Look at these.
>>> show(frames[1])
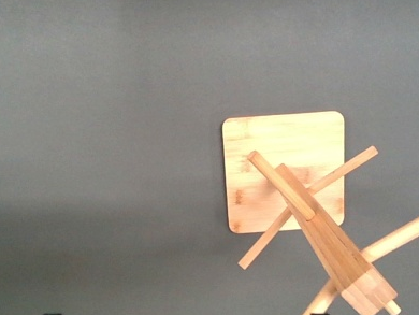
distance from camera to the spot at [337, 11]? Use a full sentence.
The spot at [337, 11] is at a depth of 54.0 cm.
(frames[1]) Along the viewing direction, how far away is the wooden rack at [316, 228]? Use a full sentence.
The distance between the lens and the wooden rack at [316, 228] is 32.8 cm.
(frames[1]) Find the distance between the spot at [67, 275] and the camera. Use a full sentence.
The spot at [67, 275] is at a depth of 59.9 cm.
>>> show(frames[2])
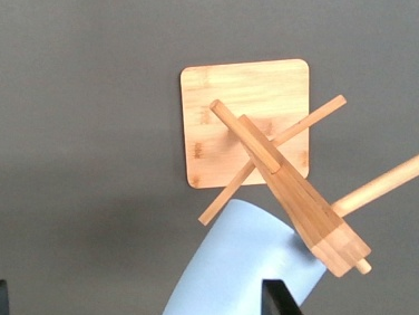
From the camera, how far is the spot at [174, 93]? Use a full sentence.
Seen from the camera, the spot at [174, 93] lies at a depth of 55.5 cm.
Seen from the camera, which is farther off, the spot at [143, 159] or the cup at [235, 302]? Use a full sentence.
In terms of distance to the camera, between the spot at [143, 159] and the cup at [235, 302] the larger belongs to the spot at [143, 159].
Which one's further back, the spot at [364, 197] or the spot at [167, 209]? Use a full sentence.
Given the spot at [364, 197] and the spot at [167, 209], the farther one from the lens is the spot at [167, 209].
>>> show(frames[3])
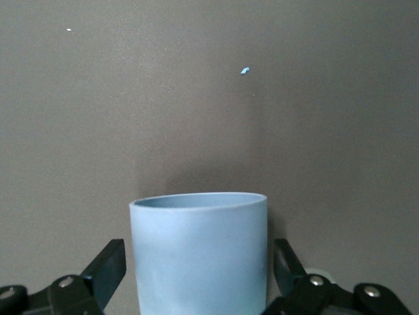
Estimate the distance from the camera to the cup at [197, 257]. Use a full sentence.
The camera is separated from the cup at [197, 257] by 11.4 cm.
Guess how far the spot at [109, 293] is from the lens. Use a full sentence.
The range from the camera to the spot at [109, 293] is 12.8 cm.
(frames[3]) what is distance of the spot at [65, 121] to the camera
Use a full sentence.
In camera coordinates, the spot at [65, 121] has a depth of 20.1 cm.
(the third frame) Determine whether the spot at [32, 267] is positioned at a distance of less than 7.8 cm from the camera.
No.
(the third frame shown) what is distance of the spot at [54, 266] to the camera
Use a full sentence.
The picture puts the spot at [54, 266] at a depth of 18.6 cm.
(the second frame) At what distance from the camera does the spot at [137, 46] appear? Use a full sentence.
The distance between the lens and the spot at [137, 46] is 53.5 cm.
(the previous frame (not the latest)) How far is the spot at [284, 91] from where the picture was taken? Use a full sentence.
The spot at [284, 91] has a depth from the camera of 56.0 cm.
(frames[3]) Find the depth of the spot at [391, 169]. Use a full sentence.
Looking through the camera, the spot at [391, 169] is about 18.0 cm away.
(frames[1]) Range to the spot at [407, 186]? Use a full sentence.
The distance from the camera to the spot at [407, 186] is 57.6 cm.
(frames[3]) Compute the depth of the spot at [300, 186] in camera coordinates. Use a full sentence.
From where the picture was taken, the spot at [300, 186] is about 18.2 cm away.
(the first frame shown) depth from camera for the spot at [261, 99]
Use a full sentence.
The spot at [261, 99] has a depth from the camera of 55.8 cm.
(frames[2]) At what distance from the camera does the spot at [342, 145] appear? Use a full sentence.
The spot at [342, 145] appears at a camera distance of 59.7 cm.
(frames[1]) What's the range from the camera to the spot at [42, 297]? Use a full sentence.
The distance between the lens and the spot at [42, 297] is 60.5 cm.
